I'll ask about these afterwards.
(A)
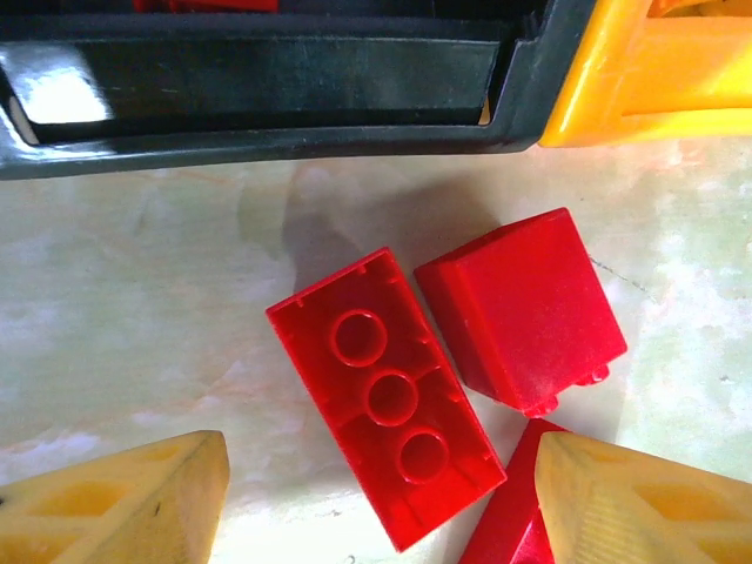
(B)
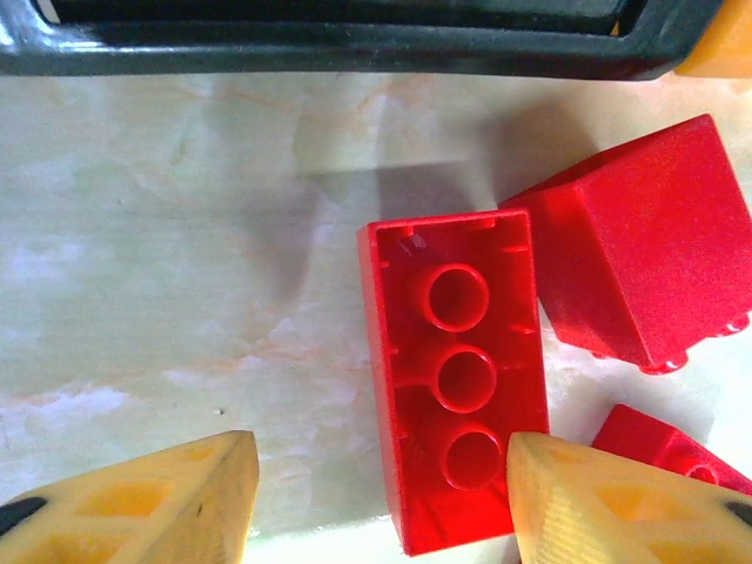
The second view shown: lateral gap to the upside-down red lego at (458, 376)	Right 1.6 centimeters.
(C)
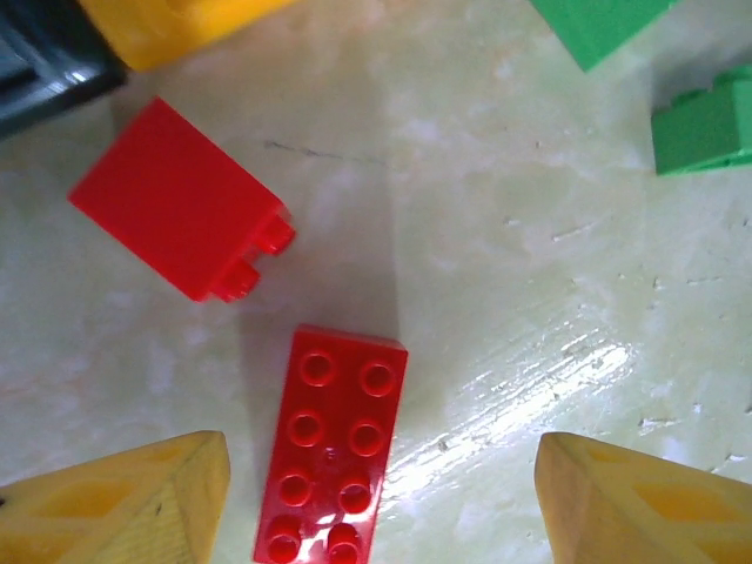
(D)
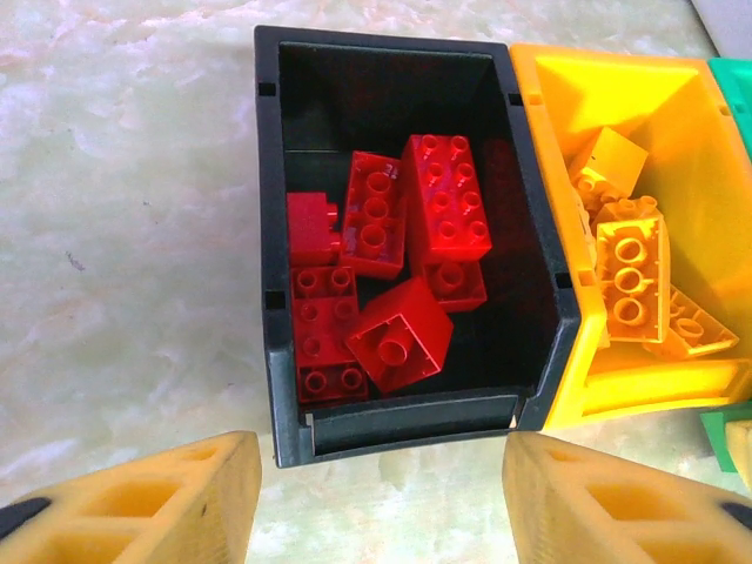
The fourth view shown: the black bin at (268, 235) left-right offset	Left 4.1 centimeters.
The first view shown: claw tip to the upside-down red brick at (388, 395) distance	1.5 centimeters.
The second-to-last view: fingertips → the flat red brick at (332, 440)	3.3 centimeters.
